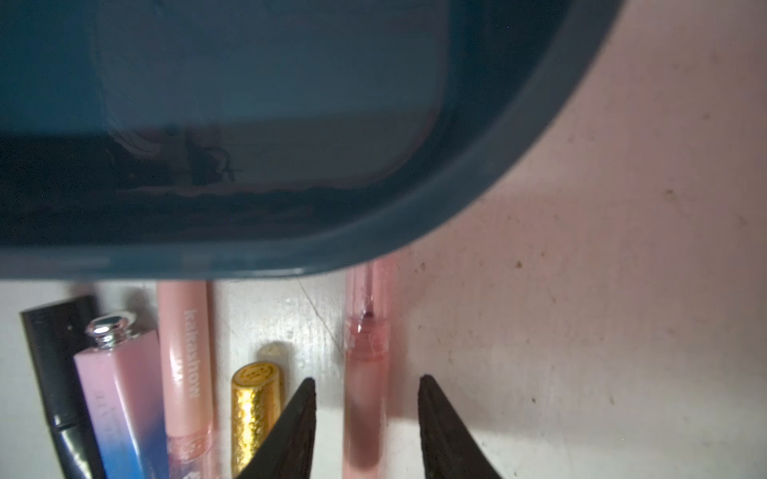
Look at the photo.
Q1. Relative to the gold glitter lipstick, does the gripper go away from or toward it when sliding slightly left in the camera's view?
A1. toward

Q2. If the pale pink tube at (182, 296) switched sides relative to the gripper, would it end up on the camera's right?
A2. yes

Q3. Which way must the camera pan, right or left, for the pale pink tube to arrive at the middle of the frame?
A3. left

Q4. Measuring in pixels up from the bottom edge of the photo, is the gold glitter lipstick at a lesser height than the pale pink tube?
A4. yes

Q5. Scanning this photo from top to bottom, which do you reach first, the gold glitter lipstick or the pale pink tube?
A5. the pale pink tube

